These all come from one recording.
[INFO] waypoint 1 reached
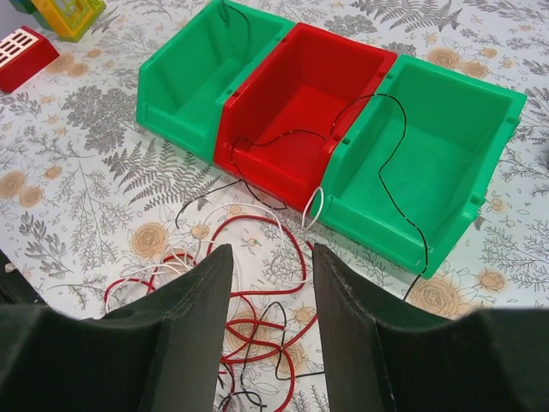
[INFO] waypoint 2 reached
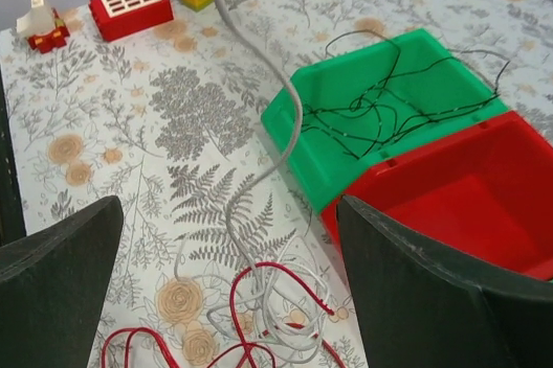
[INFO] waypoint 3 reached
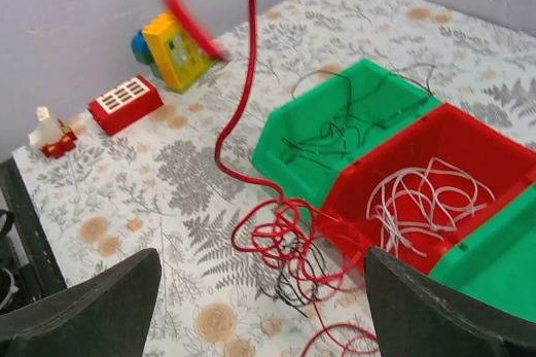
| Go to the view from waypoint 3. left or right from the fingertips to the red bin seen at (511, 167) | right |
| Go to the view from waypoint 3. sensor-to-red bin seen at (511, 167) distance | 37.1 centimetres |
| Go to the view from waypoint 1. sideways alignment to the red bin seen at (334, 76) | 7.0 centimetres to the right |
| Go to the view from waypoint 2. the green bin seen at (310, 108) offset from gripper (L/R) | 8.0 centimetres to the right |
